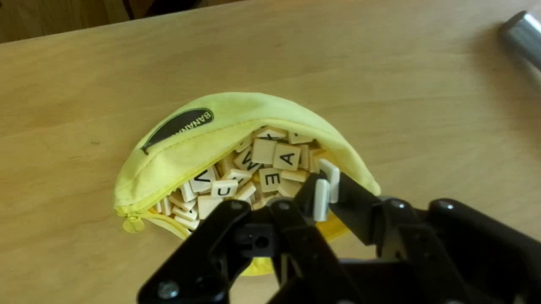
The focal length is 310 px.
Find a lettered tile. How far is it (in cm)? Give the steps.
Location: (286, 152)
Edge pixels: (274, 155), (299, 159)
Apparent size = sqrt((299 - 274)^2 + (159 - 155)^2) = 25 px
Real size: about 1.9 cm
Distance = focal length * real size / apparent size = 310 * 1.9 / 25 = 23.6 cm
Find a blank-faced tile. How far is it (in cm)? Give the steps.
Location: (263, 147)
Edge pixels: (261, 163), (265, 139)
Apparent size = sqrt((265 - 261)^2 + (163 - 139)^2) = 24 px
Real size: about 1.9 cm
Distance = focal length * real size / apparent size = 310 * 1.9 / 24 = 24.5 cm
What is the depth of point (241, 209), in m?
0.12
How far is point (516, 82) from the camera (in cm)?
27.1
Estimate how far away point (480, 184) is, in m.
0.28
